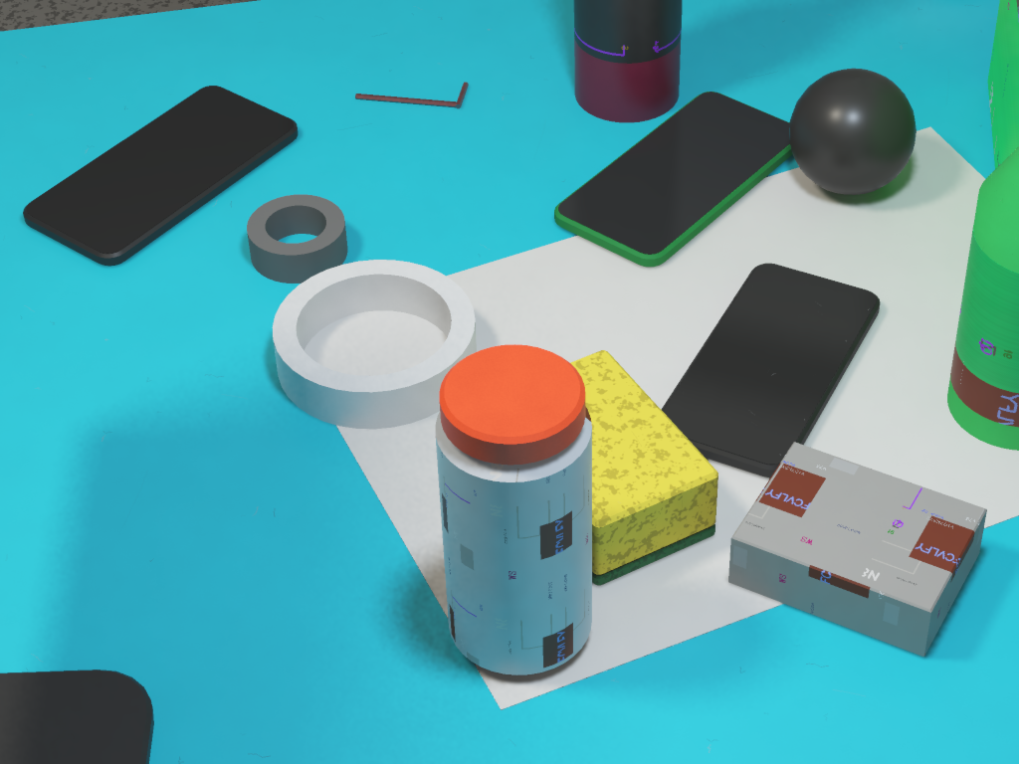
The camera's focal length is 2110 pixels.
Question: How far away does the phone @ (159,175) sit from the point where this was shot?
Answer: 115.0 centimetres

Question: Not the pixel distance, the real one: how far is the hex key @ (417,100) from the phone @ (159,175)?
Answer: 15.7 centimetres

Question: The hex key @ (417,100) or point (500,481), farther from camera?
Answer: The hex key @ (417,100)

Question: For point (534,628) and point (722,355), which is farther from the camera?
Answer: Point (722,355)

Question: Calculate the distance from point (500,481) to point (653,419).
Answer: 15.8 centimetres

